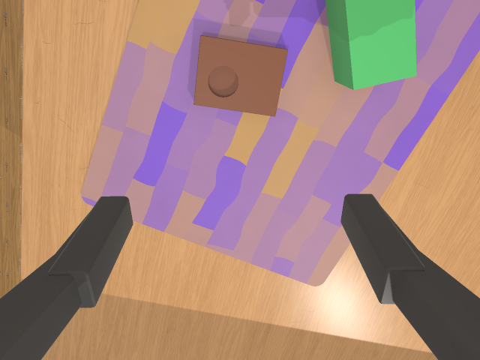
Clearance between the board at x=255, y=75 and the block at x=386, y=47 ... 4.3 cm
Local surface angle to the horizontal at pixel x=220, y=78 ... 0 deg
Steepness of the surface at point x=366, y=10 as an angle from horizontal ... 0 deg
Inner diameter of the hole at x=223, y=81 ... 3.0 cm
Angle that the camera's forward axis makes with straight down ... 23 deg
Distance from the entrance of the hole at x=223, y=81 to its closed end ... 0.6 cm
